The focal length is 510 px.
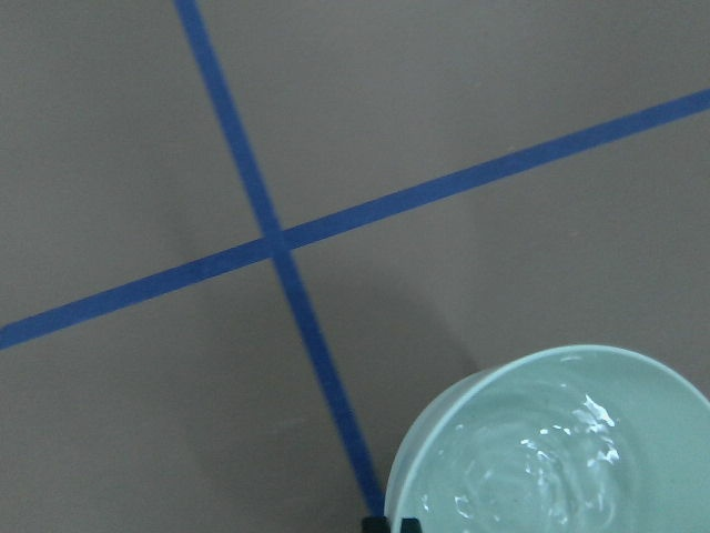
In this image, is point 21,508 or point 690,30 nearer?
point 21,508

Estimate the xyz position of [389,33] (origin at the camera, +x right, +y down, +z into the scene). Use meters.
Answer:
(0.017, -0.114, 0.250)

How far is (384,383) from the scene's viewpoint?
9.72 inches

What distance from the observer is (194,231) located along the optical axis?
242mm

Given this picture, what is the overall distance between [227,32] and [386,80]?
0.079 meters

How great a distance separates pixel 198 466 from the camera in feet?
0.791

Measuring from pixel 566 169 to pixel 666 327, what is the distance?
9.3 cm

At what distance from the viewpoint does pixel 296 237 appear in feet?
0.804

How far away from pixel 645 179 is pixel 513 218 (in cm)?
7.0

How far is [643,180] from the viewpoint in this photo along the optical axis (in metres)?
0.256

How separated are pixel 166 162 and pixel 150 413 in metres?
0.118

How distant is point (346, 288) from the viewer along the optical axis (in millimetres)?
246

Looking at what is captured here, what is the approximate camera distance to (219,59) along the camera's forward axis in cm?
24.4

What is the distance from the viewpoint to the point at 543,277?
0.252 metres

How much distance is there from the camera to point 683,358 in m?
0.256

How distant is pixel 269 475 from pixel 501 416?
0.365 ft

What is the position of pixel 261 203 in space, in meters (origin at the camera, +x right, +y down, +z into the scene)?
(-0.044, -0.031, 0.244)

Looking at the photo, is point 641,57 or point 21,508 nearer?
point 21,508

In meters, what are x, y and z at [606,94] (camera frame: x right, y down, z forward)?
(0.125, -0.086, 0.255)

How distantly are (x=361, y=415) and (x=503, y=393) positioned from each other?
0.223 feet
